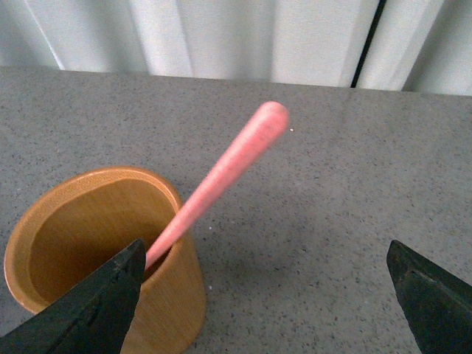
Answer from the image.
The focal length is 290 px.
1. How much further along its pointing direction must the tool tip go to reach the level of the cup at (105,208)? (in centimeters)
6.4 centimeters
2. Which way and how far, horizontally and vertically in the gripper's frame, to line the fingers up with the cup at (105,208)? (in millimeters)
left 85 millimeters and down 30 millimeters
